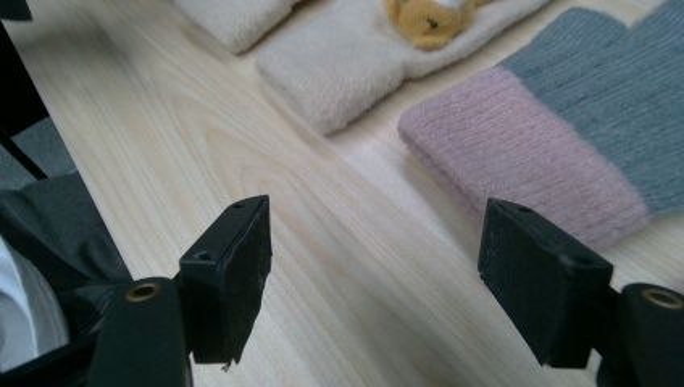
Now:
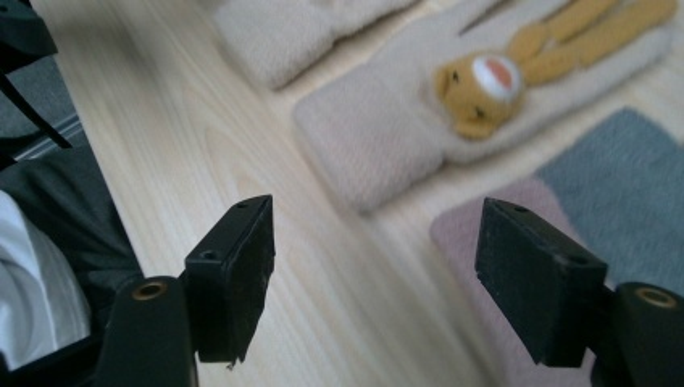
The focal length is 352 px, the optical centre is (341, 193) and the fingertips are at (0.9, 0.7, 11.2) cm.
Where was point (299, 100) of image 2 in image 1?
[261, 51]
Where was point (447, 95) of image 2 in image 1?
[400, 17]
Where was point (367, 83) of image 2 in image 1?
[324, 25]
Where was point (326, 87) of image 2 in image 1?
[287, 36]
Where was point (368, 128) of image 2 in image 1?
[328, 54]
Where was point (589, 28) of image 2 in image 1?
out of view
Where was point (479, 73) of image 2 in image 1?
out of view
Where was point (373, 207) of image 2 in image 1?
[340, 123]
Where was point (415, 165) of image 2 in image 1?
[376, 77]
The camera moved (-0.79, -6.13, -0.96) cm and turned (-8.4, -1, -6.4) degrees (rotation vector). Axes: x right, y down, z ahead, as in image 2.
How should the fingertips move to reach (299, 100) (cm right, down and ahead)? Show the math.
Same point in image 1: (261, 51)
Lens distortion: small
Corrected for the turn = (261, 51) rotated by (8.4, 1, 6.4) degrees = (282, -21)
Shift in y = -21 − 100 = -121 px
Pixels from centre = -21 − 193 = -214 px
Depth = (focal length × move down − pixels from centre × move ahead) ÷ shift = (352 × (-6.13) − (-214) × (-0.96)) ÷ (-121) = (-2157.76 − 205.44) ÷ (-121) = -2363.2 ÷ (-121) = 19.5 cm
Right of the camera = (x − centre x) × depth ÷ focal length = (299 − 341) × 19.5 ÷ 352 = -2.3 cm
Down from the camera = (y − centre y) × depth ÷ focal length = (100 − 193) × 19.5 ÷ 352 = -5.2 cm
From the fingertips = (right, down, depth) − fingertips = (-2.3, -5.2, 19.5) − (0.9, 0.7, 11.2) = (-3.2, -5.9, 8.3) cm
Between the fingers? no
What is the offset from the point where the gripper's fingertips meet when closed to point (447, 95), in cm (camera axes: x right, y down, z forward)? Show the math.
Same point in image 1: (400, 17)
Lens distortion: small
Corrected for the turn = (400, 17) rotated by (8.4, 1, 6.4) degrees = (436, -45)
Shift in y = -45 − 95 = -140 px
Pixels from centre = -45 − 193 = -238 px
Depth = (focal length × move down − pixels from centre × move ahead) ÷ shift = (352 × (-6.13) − (-238) × (-0.96)) ÷ (-140) = (-2157.76 − 228.48) ÷ (-140) = -2386.24 ÷ (-140) = 17.0 cm
Right of the camera = (x − centre x) × depth ÷ focal length = (447 − 341) × 17.0 ÷ 352 = 5.1 cm
Down from the camera = (y − centre y) × depth ÷ focal length = (95 − 193) × 17.0 ÷ 352 = -4.7 cm
From the fingertips = (right, down, depth) − fingertips = (5.1, -4.7, 17.0) − (0.9, 0.7, 11.2) = (4.2, -5.4, 5.8) cm
Between the fingers? no
